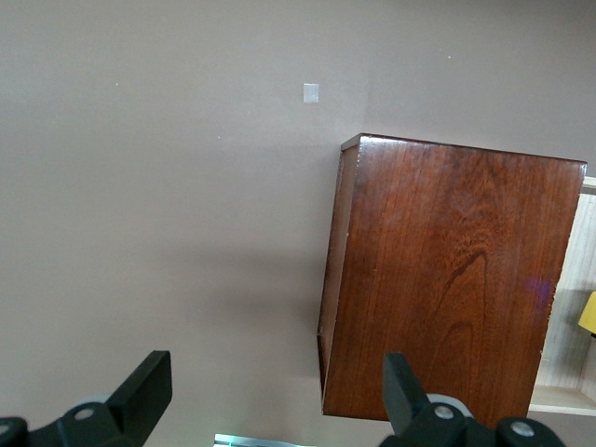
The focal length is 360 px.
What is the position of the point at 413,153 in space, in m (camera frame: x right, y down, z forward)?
(0.123, -0.082, 0.395)

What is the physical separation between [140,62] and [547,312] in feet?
2.23

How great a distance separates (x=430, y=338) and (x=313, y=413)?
352 mm

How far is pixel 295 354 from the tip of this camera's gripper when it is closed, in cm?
51.8

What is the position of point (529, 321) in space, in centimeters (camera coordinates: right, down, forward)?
(27.3, 11.2, 42.7)

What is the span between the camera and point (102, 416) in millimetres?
109

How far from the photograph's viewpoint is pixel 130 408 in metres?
0.12

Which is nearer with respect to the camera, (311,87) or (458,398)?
(458,398)

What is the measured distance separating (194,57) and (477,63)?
456mm

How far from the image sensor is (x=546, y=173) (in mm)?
400

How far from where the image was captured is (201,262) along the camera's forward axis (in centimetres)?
62.8

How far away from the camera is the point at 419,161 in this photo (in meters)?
0.40

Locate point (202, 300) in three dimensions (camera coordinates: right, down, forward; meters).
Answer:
(-0.174, 0.129, 0.639)

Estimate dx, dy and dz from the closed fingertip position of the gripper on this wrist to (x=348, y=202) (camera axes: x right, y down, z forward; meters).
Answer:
(0.066, -0.092, 0.257)

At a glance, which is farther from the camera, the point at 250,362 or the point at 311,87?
the point at 250,362

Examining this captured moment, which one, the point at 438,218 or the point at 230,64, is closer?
the point at 438,218

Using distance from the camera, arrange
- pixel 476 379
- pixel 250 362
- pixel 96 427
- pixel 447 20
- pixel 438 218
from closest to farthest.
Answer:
1. pixel 96 427
2. pixel 438 218
3. pixel 476 379
4. pixel 447 20
5. pixel 250 362

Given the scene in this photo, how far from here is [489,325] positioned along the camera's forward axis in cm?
42.8

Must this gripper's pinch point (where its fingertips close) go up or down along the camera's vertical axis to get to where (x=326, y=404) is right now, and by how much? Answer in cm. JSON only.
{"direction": "down", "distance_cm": 15.5}

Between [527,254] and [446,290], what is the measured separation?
101 mm

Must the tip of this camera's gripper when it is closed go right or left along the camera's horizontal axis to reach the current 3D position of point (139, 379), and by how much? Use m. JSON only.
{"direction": "left", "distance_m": 0.047}

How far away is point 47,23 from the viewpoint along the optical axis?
56.6cm

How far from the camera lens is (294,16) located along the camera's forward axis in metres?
0.57

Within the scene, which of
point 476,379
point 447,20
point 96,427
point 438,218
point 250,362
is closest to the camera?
point 96,427

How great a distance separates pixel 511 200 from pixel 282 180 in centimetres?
34.0

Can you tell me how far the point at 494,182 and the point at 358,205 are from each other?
0.15m

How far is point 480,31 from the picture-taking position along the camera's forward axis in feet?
1.87
